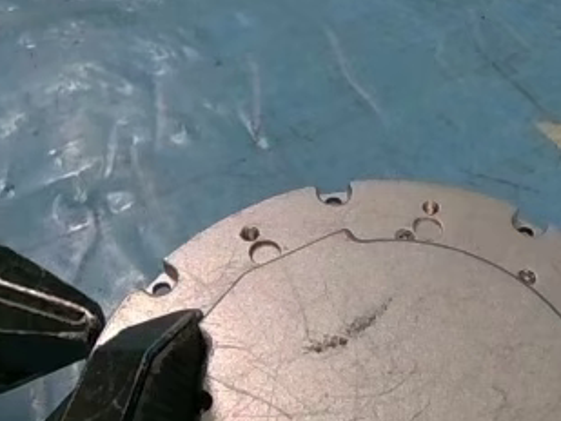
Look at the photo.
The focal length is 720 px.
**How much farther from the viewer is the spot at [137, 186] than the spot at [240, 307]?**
8.4 centimeters

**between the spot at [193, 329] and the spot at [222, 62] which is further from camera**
the spot at [222, 62]

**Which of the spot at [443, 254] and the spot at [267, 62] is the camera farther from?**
the spot at [267, 62]

